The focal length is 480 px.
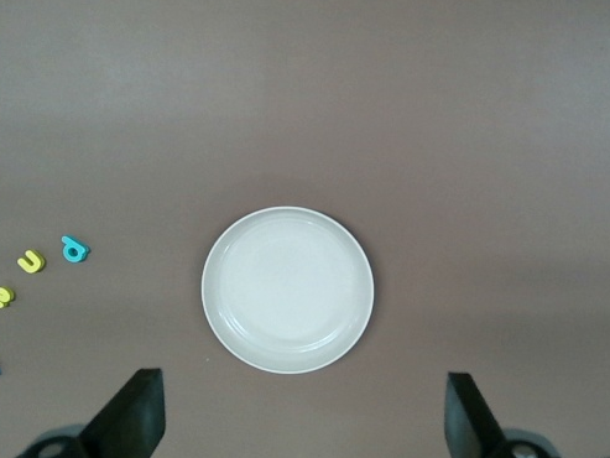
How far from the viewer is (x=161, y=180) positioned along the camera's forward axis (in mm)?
574

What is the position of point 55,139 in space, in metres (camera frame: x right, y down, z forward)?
(-0.293, -0.106, 0.579)

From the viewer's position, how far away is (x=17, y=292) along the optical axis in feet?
2.026

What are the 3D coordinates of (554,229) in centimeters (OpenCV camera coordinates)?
(29.0, 0.1, 53.5)

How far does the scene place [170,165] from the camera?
57.0 centimetres

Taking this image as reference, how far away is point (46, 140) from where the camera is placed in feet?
1.904

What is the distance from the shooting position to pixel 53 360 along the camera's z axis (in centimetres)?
62.8

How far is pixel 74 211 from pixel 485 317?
0.507 meters

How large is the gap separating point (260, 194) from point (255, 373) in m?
0.221

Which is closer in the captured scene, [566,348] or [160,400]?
[160,400]

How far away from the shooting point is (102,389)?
0.628 meters

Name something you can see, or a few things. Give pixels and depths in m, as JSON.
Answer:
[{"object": "beige plate", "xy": [287, 291], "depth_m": 0.575}]

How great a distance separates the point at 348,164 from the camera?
547 millimetres

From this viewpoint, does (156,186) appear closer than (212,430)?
Yes

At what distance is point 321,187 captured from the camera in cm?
55.5

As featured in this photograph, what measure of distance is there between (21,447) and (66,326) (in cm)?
17.9

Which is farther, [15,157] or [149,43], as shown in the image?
[15,157]
